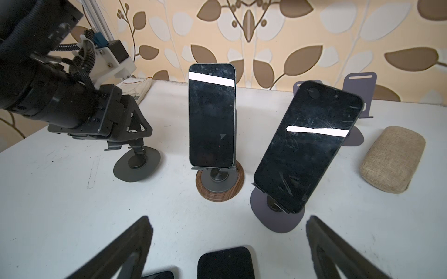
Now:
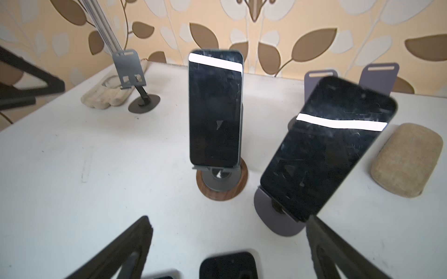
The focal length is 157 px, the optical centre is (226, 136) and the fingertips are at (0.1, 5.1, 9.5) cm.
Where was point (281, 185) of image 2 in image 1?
[272, 180]
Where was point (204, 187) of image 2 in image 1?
[203, 189]
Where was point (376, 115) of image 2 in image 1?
[347, 112]
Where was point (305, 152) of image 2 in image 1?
[291, 148]
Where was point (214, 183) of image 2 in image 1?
[212, 185]
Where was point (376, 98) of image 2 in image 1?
[346, 97]
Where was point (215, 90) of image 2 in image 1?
[212, 97]
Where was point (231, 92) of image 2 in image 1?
[226, 98]
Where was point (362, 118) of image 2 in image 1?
[336, 115]
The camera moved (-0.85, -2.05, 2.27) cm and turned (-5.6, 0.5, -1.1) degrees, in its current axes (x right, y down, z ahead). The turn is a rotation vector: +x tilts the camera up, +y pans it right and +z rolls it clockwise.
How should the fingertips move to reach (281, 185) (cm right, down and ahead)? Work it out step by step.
In image 1: (272, 180)
Lens distortion: small
Without the rotation = (272, 180) rotated by (5.6, -0.5, 1.1) degrees = (269, 165)
Parallax in y = 165 − 185 = -20 px
Pixels from centre = 165 − 136 = 29 px
Depth = (focal length × move down − pixels from centre × move ahead) / parallax = (157 × (-2.05) − 29 × 2.27) / (-20) = (-321.85 − 65.83) / (-20) = -387.68 / (-20) = 19.4 cm
Right of the camera ≈ 6.7 cm
Down from the camera ≈ 5.6 cm
Offset = (right, down, depth) − fingertips = (6.7, 5.6, 19.4) − (0.1, 5.1, 9.5) = (6.6, 0.5, 9.9) cm
Between the fingers? no
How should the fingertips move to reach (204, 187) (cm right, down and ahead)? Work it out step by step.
In image 1: (203, 189)
Lens distortion: small
Without the rotation = (203, 189) rotated by (5.6, -0.5, 1.1) degrees = (201, 172)
Parallax in y = 172 − 187 = -15 px
Pixels from centre = 172 − 136 = 36 px
Depth = (focal length × move down − pixels from centre × move ahead) / parallax = (157 × (-2.05) − 36 × 2.27) / (-15) = (-321.85 − 81.72) / (-15) = -403.57 / (-15) = 26.9 cm
Right of the camera ≈ -3.8 cm
Down from the camera ≈ 8.0 cm
Offset = (right, down, depth) − fingertips = (-3.8, 8.0, 26.9) − (0.1, 5.1, 9.5) = (-3.9, 2.9, 17.4) cm
Between the fingers? no
